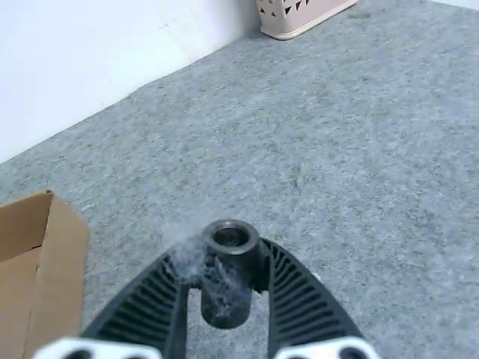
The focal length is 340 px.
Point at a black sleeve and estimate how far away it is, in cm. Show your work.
Position in the image: (227, 280)
Endpoints: (200, 233), (250, 302)
Span in the image = √((250 − 200)² + (302 − 233)²) = 85 px
Physical span ≈ 2.9 cm
Depth = focal length × physical span ÷ span in the image = 340 × 2.9 ÷ 85 = 11.6 cm
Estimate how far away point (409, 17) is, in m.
0.398
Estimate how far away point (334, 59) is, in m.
0.376
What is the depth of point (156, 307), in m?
0.090
